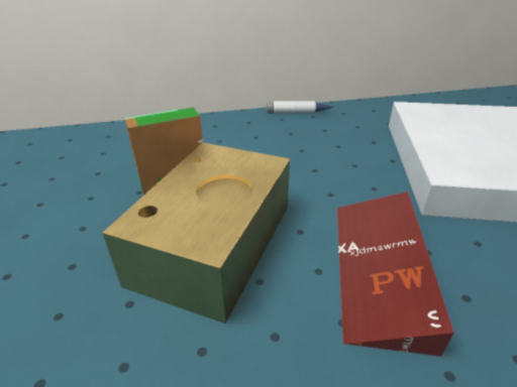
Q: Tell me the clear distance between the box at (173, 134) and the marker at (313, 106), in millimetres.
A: About 164 mm
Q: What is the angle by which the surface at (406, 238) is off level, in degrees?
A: About 23°
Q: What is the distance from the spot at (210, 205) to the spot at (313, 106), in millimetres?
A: About 278 mm
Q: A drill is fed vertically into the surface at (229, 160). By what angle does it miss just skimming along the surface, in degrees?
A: About 90°
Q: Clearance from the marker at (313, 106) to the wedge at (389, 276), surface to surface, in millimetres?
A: About 199 mm
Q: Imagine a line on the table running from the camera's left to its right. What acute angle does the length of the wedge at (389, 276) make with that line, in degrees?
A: About 81°
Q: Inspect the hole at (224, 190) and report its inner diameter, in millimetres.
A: About 39 mm
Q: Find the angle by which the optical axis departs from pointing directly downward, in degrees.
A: About 55°
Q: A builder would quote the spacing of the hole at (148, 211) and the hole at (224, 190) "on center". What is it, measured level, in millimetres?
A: About 52 mm
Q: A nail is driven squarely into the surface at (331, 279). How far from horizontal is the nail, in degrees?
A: About 90°
